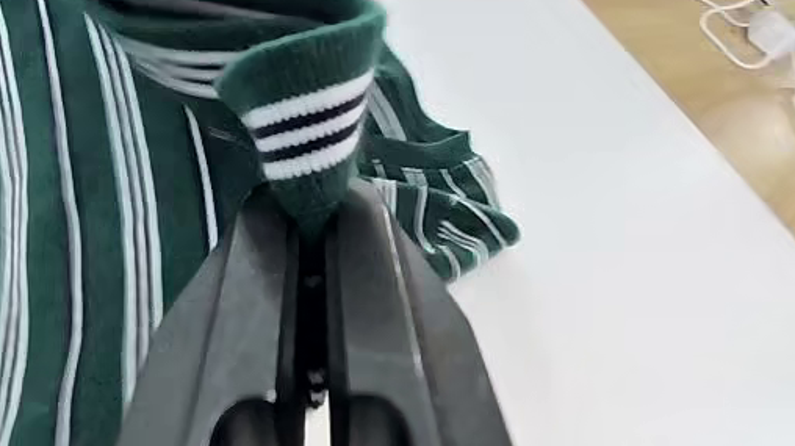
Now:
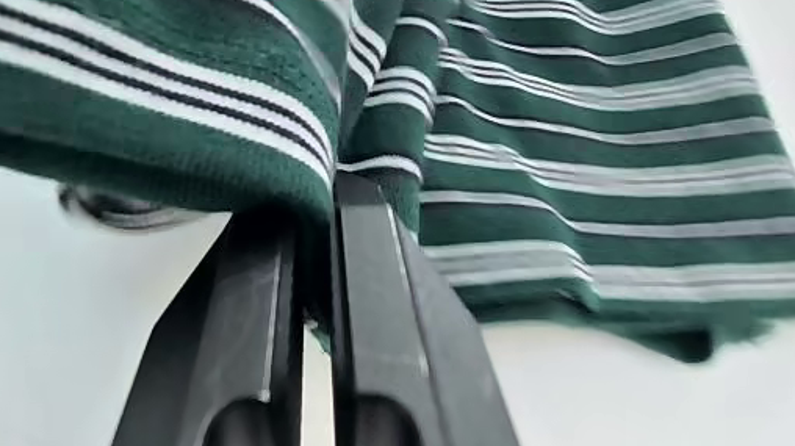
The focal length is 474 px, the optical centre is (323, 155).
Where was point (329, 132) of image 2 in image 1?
moved
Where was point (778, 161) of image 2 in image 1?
hidden
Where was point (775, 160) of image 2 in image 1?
hidden
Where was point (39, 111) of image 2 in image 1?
moved
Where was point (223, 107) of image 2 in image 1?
moved
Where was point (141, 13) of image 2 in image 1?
moved
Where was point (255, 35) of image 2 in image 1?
moved
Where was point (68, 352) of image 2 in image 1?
out of view
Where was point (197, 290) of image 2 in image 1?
on the gripper
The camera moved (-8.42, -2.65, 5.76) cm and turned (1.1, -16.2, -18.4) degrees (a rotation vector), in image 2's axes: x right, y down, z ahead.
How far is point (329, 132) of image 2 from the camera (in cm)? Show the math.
In image 1: it moved, so can't triangulate
Estimated depth ≈ 9.0 cm
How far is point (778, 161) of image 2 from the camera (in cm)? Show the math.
In image 1: hidden, so can't triangulate
Estimated depth ≈ 16.9 cm
